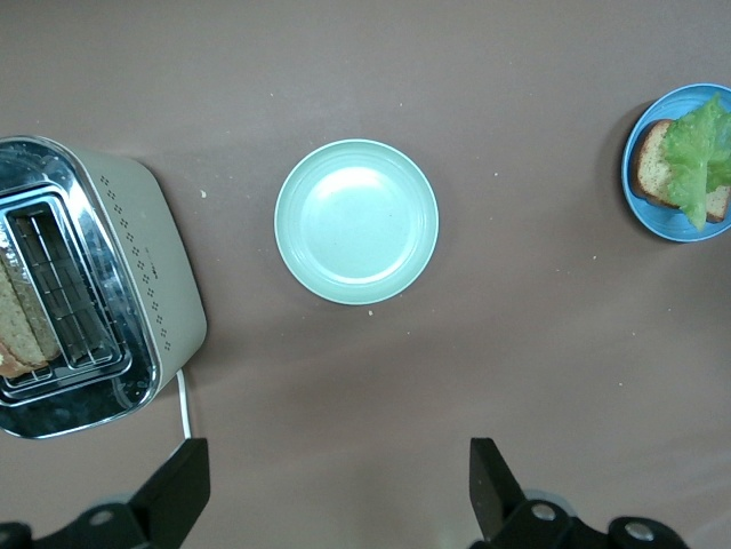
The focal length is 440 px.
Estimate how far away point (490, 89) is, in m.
0.55
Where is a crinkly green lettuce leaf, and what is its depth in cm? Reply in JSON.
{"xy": [697, 143], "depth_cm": 53.7}
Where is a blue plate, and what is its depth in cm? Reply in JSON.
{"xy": [356, 216], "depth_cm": 54.9}
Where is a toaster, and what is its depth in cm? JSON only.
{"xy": [93, 246], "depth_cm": 35.9}
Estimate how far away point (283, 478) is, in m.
0.60
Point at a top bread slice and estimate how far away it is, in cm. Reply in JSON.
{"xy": [651, 170], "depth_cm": 56.0}
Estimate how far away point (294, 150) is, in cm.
53.7
